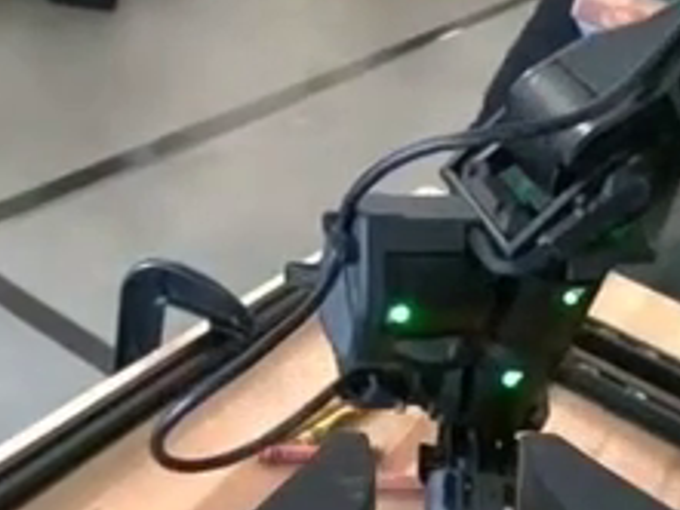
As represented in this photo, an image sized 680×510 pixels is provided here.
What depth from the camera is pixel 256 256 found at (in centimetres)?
240.4

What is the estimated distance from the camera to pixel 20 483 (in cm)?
53.5

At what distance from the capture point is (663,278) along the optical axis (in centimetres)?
235.3

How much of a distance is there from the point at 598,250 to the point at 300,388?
27.7 cm

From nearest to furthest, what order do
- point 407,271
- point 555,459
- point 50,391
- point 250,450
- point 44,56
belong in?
point 555,459 < point 407,271 < point 250,450 < point 50,391 < point 44,56

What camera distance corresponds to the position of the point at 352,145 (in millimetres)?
3019

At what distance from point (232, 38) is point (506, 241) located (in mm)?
3279

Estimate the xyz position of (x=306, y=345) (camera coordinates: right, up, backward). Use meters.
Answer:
(-0.024, -0.065, -0.703)

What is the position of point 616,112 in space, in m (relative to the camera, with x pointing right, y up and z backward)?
(0.113, 0.058, -0.409)

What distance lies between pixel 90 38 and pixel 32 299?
58.88 inches

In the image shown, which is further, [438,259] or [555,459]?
[438,259]

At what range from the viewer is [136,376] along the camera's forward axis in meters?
0.62

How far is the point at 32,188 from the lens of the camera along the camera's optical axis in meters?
2.50

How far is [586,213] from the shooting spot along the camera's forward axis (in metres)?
0.41

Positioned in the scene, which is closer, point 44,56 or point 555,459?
point 555,459

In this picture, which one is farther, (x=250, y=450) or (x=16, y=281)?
(x=16, y=281)

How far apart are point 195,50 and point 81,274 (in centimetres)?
142.8

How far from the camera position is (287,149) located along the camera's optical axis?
2.92 meters

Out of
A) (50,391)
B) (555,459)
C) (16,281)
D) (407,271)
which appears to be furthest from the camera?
(16,281)

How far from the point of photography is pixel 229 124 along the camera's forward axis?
9.829 ft

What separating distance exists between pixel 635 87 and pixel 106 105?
269.2cm

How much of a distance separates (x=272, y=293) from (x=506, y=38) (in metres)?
3.57

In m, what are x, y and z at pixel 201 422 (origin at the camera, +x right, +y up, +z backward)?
(-0.086, -0.105, -0.620)
